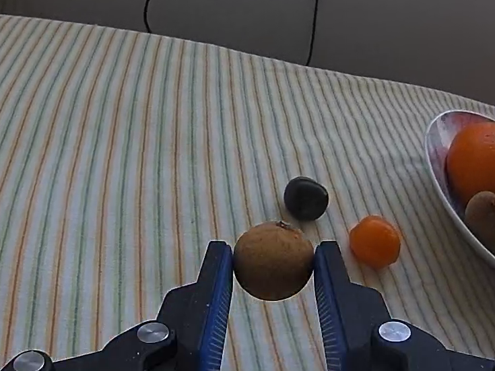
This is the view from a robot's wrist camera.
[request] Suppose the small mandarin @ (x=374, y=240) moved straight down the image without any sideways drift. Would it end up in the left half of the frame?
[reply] no
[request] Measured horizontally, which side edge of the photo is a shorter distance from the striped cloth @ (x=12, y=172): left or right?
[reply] left
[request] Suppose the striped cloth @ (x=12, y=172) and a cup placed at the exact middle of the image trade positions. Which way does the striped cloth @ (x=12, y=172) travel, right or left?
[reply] right
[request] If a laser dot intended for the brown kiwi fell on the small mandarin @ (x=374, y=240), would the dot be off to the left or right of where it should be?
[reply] right
